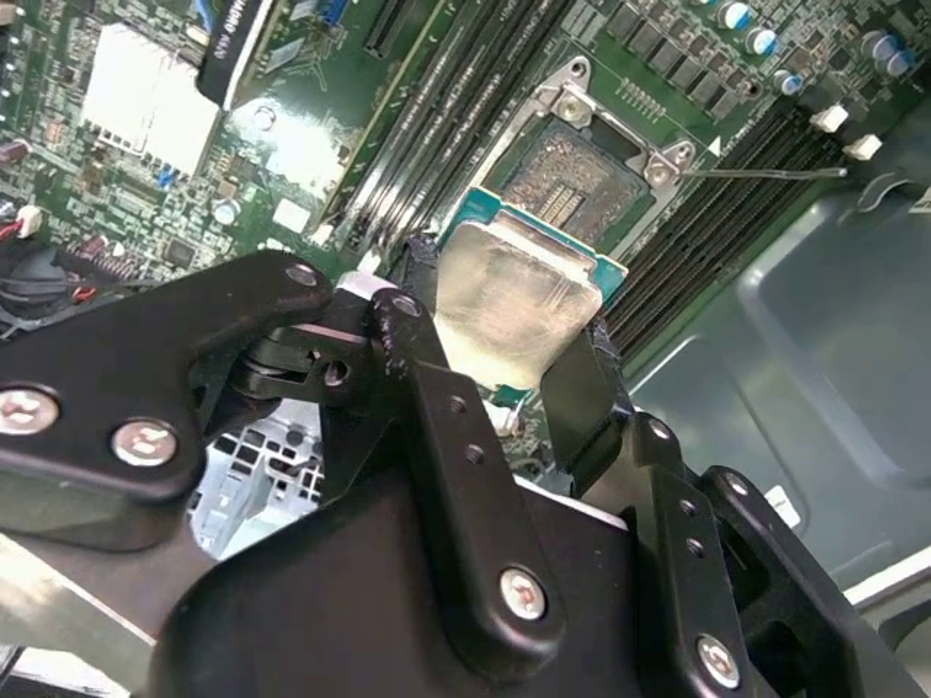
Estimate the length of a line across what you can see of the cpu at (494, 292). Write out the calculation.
True span ≈ 4.1 cm
Endpoints: (437, 261), (574, 336)
Span in pixels = √((574 - 437)² + (336 - 261)²) = 156 px
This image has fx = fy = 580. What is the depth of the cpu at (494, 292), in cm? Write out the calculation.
Depth = focal length · true span / span in pixels = 580 · 4.1 / 156 = 15.2 cm
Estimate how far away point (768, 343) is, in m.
0.236
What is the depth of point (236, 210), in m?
0.251
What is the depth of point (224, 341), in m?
0.082
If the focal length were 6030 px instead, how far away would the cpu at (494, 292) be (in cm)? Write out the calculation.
Depth = focal length · true span / span in pixels = 6030 · 4.1 / 156 = 158.5 cm
